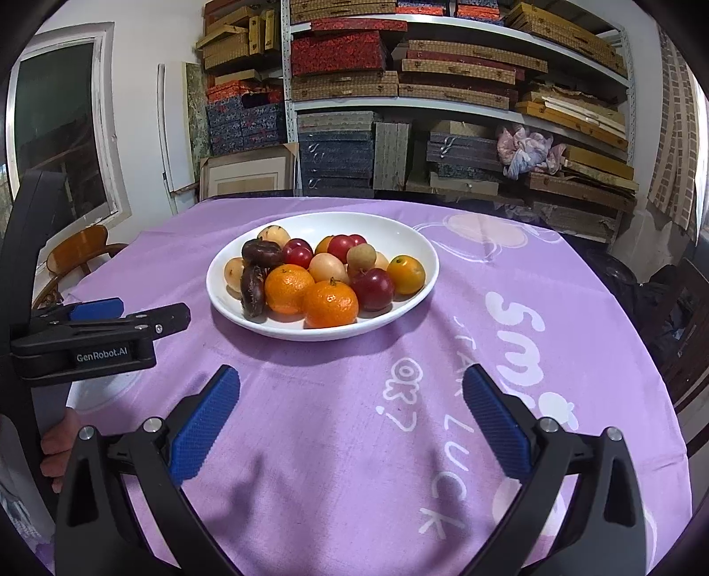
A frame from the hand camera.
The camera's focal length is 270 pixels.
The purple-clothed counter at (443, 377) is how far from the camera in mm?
195 mm.

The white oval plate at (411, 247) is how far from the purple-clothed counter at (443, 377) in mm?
It comes to 175 mm.

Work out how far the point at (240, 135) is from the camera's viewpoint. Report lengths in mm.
The point at (240, 135) sits about 1322 mm away.

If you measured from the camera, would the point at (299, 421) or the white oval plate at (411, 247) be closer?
The point at (299, 421), it seems.

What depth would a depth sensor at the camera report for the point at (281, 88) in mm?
The point at (281, 88) sits about 1245 mm away.

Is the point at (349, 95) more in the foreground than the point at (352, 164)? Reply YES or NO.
YES

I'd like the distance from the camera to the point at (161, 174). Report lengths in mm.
Estimated at 1145 mm.

